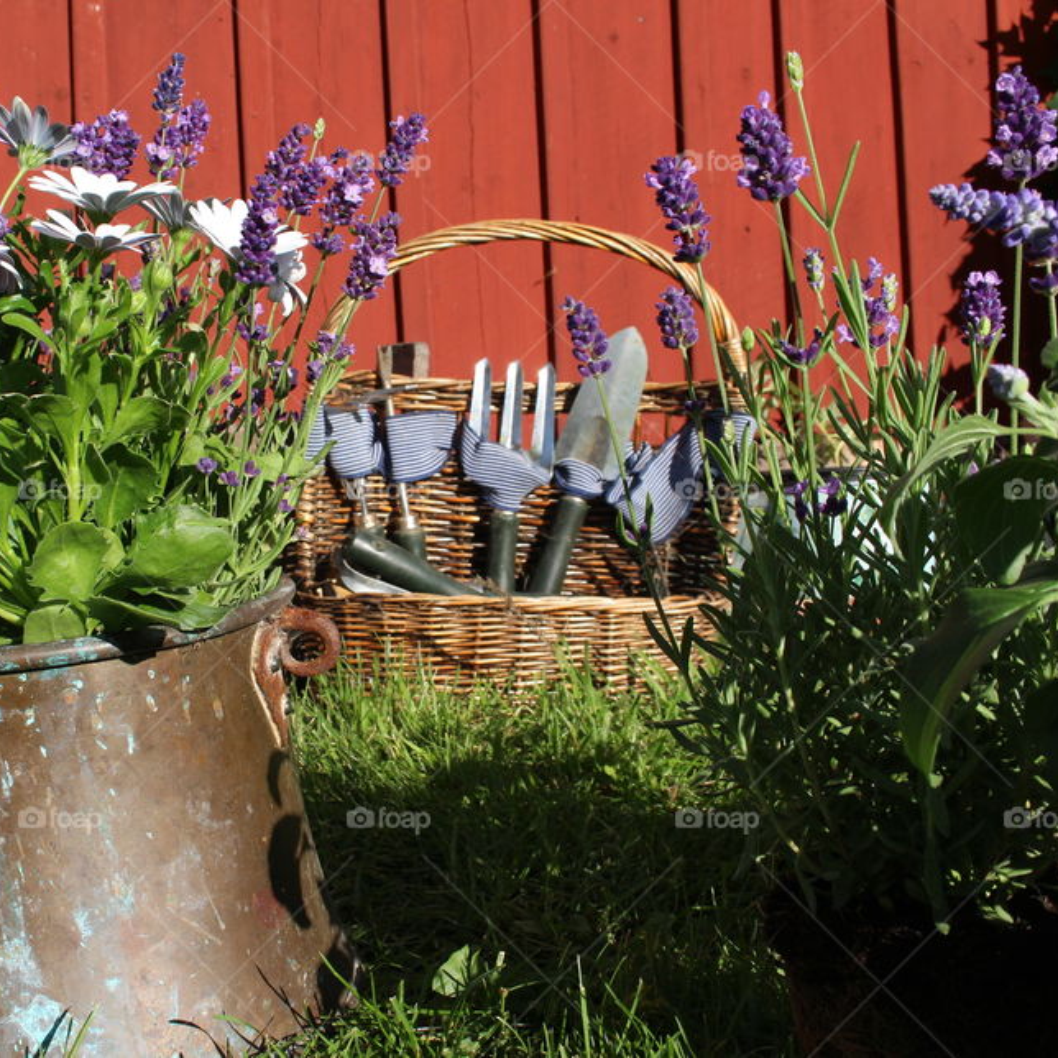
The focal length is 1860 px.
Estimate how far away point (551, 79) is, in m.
1.90
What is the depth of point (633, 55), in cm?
191.0
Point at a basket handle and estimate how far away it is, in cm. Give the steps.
Position in the image: (574, 239)
Edges: (403, 245), (722, 298)
Span in the image = sqrt((722 - 403)^2 + (298 - 245)^2) = 323 px
Real span ≈ 27.2 cm
Depth = focal length * real span / span in the image = 1860 * 27.2 / 323 = 156.6 cm
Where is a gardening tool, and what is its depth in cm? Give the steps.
Position in the image: (588, 452)
Edges: (539, 593), (634, 331)
Span in the image = sqrt((634 - 539)^2 + (593 - 331)^2) = 279 px
Real span ≈ 24.9 cm
Depth = focal length * real span / span in the image = 1860 * 24.9 / 279 = 166.0 cm
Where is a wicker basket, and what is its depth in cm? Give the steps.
Position in the image: (460, 533)
Edges: (434, 680), (661, 250)
Span in the image = sqrt((661 - 434)^2 + (680 - 250)^2) = 486 px
Real span ≈ 41.1 cm
Depth = focal length * real span / span in the image = 1860 * 41.1 / 486 = 157.3 cm
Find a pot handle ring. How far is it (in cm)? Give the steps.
Position in the image: (286, 661)
Edges: (275, 733), (311, 610)
Span in the image = sqrt((311 - 275)^2 + (733 - 610)^2) = 128 px
Real span ≈ 7.6 cm
Depth = focal length * real span / span in the image = 1860 * 7.6 / 128 = 110.4 cm
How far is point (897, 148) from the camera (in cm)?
191.2
